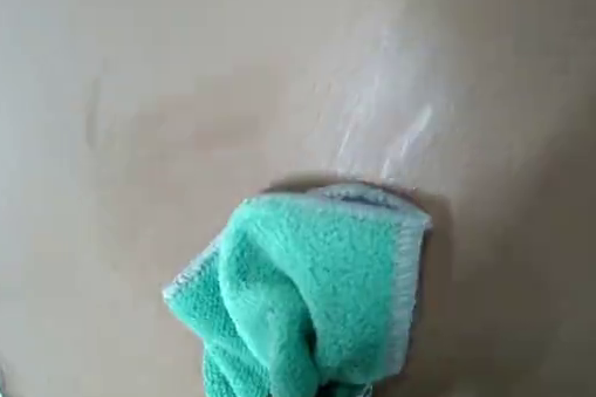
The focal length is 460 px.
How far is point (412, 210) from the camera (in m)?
0.12
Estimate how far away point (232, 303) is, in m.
0.13
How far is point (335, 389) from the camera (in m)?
0.14
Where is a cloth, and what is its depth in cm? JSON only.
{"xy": [298, 296], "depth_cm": 12.8}
